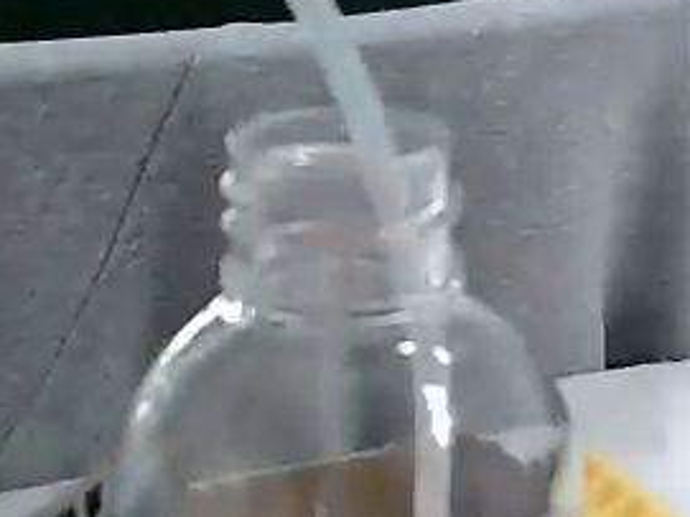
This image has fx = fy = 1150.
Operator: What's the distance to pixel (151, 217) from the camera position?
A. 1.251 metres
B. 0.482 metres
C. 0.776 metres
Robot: B.
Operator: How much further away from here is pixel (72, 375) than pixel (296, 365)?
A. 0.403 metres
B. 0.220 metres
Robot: A.
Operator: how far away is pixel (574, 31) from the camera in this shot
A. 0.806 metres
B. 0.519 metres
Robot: B.
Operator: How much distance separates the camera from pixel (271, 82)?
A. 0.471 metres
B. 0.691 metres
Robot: A.
